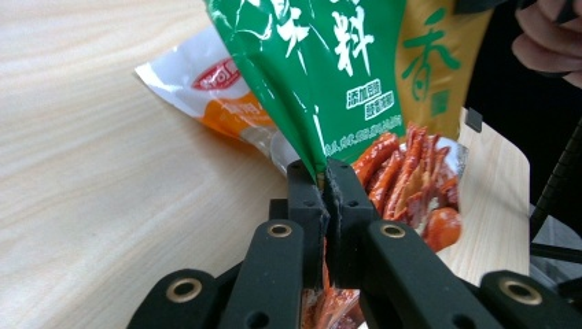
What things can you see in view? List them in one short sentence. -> I can see a green and gold packet, a white and orange packet, a light wooden table, part of a person's hand and my black gripper.
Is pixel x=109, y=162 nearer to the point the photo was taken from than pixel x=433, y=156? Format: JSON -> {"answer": false}
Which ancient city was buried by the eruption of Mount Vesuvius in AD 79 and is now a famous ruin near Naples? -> Pompeii
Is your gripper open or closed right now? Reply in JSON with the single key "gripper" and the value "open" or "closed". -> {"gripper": "closed"}
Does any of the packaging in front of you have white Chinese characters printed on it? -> Yes, there are white Chinese characters printed on the packaging.
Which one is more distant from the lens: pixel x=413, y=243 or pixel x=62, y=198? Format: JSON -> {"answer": "pixel x=62, y=198"}
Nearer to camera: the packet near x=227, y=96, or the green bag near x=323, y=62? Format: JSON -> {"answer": "green bag"}
